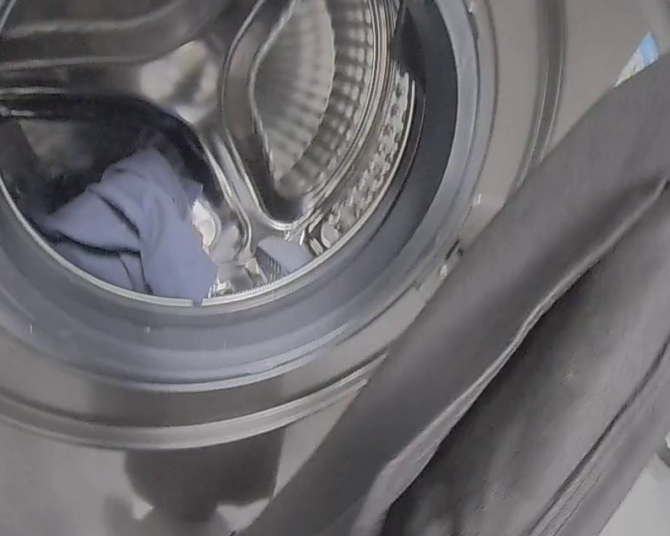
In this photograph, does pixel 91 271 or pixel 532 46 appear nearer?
pixel 532 46

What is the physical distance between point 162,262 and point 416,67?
0.840 ft

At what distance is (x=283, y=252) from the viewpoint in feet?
1.942

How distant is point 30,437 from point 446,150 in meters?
0.356

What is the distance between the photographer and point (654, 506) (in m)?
1.230

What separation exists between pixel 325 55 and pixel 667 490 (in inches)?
83.80

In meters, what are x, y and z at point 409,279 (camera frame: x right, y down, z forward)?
(0.060, 0.008, 0.350)

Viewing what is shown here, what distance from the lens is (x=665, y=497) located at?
136.2 centimetres

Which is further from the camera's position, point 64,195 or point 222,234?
point 222,234

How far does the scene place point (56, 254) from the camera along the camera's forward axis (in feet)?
0.978

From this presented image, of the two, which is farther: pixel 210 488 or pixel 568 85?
pixel 210 488

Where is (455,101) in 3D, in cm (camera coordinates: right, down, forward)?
(7.7, -11.3, 28.1)

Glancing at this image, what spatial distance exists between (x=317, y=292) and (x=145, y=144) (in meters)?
0.292

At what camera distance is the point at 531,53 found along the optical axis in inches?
11.14

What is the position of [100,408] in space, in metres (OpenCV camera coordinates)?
(-0.170, 0.094, 0.283)

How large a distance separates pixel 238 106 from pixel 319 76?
0.115 meters

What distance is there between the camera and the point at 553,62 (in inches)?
11.42

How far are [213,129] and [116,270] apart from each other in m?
0.215

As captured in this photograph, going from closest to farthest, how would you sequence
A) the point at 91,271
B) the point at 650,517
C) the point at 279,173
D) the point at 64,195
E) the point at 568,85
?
1. the point at 568,85
2. the point at 91,271
3. the point at 64,195
4. the point at 279,173
5. the point at 650,517

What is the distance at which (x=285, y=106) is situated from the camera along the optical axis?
54.4cm

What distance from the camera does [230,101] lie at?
0.497 metres

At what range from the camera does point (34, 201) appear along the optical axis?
1.335 feet

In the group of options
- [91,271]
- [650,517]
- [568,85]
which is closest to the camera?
[568,85]
